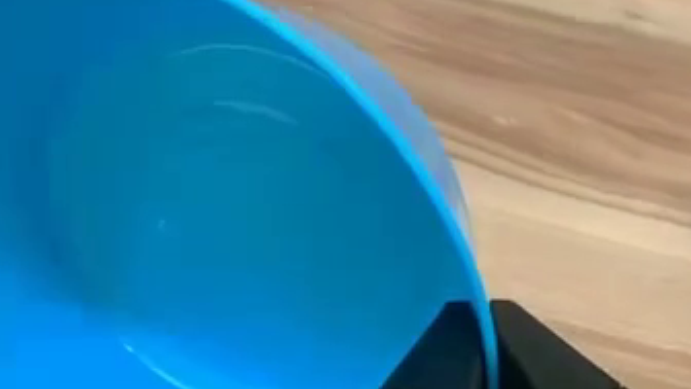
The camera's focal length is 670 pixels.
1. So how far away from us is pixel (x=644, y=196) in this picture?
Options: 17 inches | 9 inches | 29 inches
9 inches
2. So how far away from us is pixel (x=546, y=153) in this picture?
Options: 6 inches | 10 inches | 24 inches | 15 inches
10 inches
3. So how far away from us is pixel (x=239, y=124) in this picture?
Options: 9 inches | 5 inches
5 inches
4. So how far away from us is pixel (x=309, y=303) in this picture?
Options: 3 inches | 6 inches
6 inches
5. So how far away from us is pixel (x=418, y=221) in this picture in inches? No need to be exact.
5 inches
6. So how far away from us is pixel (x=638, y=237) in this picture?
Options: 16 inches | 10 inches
10 inches
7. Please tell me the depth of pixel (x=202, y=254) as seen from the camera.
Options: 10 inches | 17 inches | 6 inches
6 inches
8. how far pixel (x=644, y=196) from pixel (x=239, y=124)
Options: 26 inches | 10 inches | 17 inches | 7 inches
7 inches
